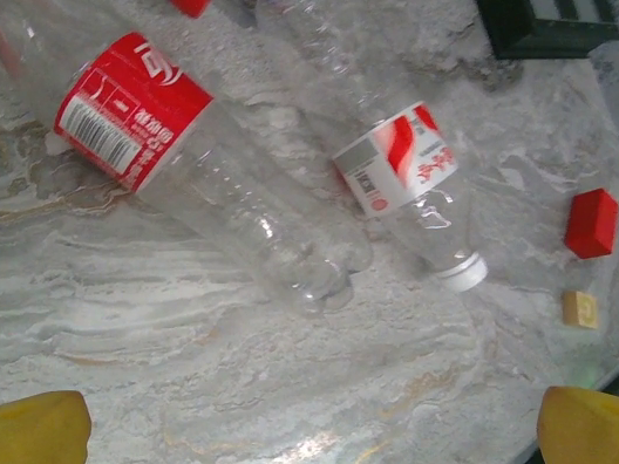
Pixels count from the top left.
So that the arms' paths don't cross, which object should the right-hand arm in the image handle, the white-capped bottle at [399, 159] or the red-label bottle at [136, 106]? the white-capped bottle
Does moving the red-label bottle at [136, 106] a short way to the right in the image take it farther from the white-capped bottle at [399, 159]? no
